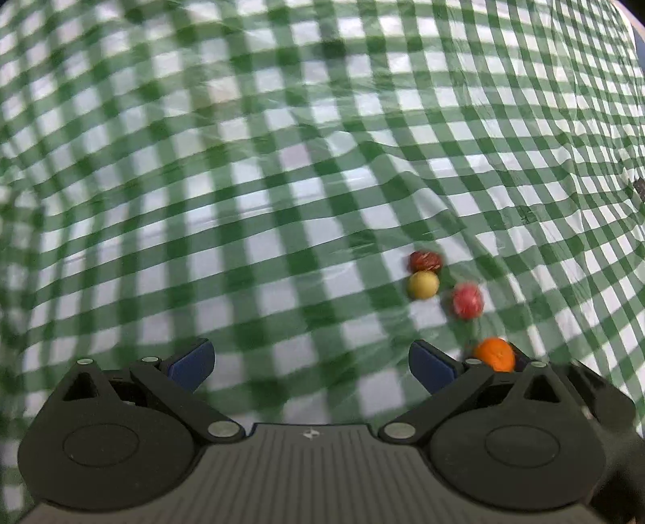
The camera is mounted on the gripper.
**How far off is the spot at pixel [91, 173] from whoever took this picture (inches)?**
12.2 in

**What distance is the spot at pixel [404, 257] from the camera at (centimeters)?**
27.9 cm

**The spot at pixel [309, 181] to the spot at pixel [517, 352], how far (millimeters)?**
282 mm

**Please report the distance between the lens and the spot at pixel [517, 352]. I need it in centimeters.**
21.5 cm

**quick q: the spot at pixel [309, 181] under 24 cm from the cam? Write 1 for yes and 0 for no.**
0

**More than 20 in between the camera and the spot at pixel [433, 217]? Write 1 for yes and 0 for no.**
0

